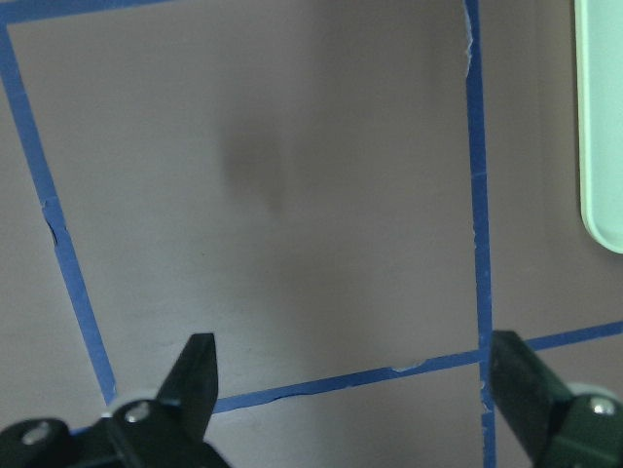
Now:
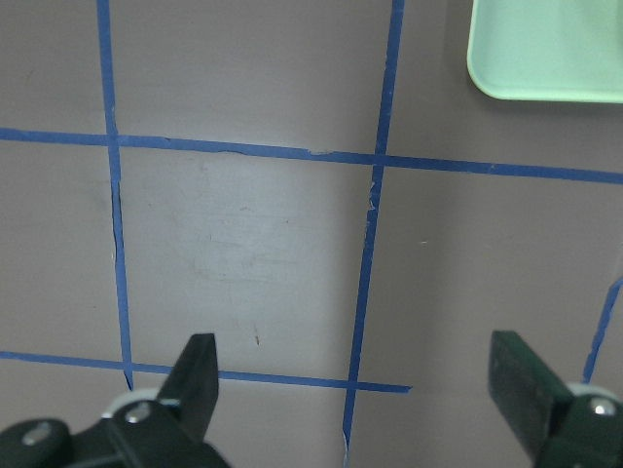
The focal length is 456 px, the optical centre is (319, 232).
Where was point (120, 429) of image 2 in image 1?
on the gripper
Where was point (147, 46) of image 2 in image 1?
[145, 298]
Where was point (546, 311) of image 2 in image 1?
out of view
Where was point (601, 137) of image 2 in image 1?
out of view
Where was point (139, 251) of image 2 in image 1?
out of view
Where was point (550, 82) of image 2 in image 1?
out of view
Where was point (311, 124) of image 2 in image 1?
[391, 336]
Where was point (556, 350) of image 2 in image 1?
out of view
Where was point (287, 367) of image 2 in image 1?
out of view
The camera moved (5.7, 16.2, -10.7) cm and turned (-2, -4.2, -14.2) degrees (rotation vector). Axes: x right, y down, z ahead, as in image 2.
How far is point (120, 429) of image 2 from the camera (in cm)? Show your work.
Match in image 1: it moves with the camera, so can't triangulate
Depth by eye ≈ 9.3 cm
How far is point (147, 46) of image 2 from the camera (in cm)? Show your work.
Match in image 1: (145, 298)
Lens distortion: small
With the camera's turn undone = (145, 298) rotated by (2, 4.2, 14.2) degrees = (174, 241)
Disparity in y = 241 - 46 = 195 px
Pixels from centre = 241 - 232 = 9 px
Depth = (focal length × move down - pixels from centre × move ahead) / disparity = (456 × 16.2 - 9 × (-10.7)) / 195 = (7387.2 - (-96.3)) / 195 = 7483.5 / 195 = 38.4 cm
